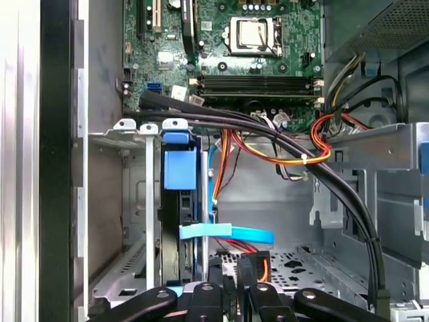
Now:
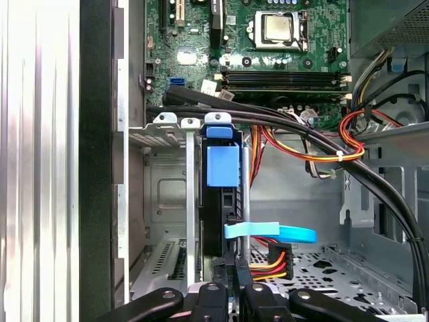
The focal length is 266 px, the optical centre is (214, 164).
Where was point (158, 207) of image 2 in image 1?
[136, 208]
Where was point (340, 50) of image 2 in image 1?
[313, 55]
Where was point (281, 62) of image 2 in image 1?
[256, 66]
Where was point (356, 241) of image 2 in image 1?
[328, 241]
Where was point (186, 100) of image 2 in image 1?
[157, 105]
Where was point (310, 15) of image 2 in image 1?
[284, 20]
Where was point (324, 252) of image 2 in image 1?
[298, 252]
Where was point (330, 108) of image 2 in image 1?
[304, 111]
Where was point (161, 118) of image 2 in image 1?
[121, 124]
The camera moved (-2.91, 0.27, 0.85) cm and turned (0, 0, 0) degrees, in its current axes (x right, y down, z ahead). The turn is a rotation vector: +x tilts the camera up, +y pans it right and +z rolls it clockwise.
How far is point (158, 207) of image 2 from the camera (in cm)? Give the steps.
In image 1: (136, 208)
Lens distortion: small
With the camera's turn undone = (136, 208) rotated by (0, 0, 0) degrees = (136, 208)
Disparity in x = 136 − 158 = -22 px
Pixels from centre = 136 − 214 = -78 px
Depth = (focal length × move right − pixels from centre × move ahead) ÷ disparity = (266 × (-2.91) − (-78) × 0.85) ÷ (-22) = (-774.06 − (-66.3)) ÷ (-22) = -707.76 ÷ (-22) = 32.2 cm
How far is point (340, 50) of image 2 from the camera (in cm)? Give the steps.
In image 1: (313, 55)
Lens distortion: small
With the camera's turn undone = (313, 55) rotated by (0, 0, 0) degrees = (313, 55)
Disparity in x = 313 − 340 = -27 px
Pixels from centre = 313 − 214 = 99 px
Depth = (focal length × move right − pixels from centre × move ahead) ÷ disparity = (266 × (-2.91) − 99 × 0.85) ÷ (-27) = (-774.06 − 84.15) ÷ (-27) = -858.21 ÷ (-27) = 31.8 cm
